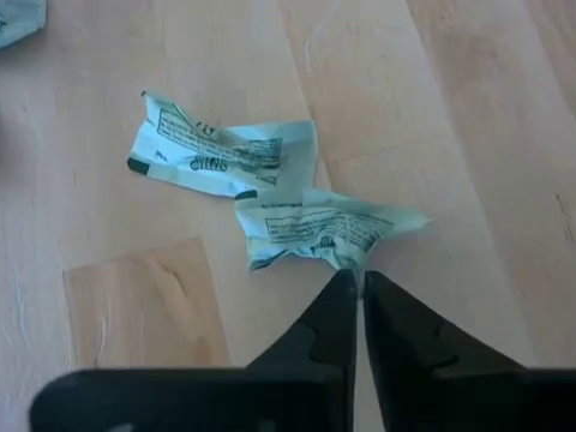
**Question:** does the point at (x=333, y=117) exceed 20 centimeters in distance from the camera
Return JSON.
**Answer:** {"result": false}

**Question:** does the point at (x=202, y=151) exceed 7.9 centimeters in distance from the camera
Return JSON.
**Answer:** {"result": true}

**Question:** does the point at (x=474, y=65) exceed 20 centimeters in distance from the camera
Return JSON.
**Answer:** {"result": false}

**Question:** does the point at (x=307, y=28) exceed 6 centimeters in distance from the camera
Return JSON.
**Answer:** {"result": true}

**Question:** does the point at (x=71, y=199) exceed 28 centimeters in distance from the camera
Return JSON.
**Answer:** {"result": false}

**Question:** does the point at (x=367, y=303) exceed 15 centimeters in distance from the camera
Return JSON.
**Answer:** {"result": false}

